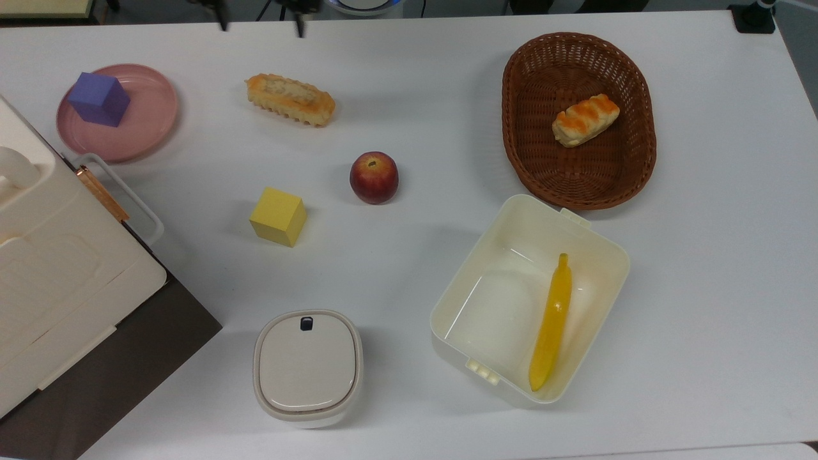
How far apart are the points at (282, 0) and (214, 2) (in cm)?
8.1
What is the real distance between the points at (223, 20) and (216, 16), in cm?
1.2
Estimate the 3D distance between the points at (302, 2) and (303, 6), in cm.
0.4
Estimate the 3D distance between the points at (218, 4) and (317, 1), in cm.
11.9
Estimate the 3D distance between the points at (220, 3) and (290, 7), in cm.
8.8
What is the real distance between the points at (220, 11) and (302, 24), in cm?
9.4
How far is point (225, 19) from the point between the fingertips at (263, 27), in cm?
4.4
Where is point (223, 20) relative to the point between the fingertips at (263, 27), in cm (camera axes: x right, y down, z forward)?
-4.3, -0.3, -1.4
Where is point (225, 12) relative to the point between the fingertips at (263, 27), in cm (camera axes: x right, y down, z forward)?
-4.2, -1.4, -1.0
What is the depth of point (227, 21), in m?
0.68
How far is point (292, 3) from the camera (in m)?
0.63
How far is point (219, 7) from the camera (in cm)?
65.1
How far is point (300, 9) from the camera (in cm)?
63.6
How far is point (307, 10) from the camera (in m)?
0.64
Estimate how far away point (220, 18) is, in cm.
66.2
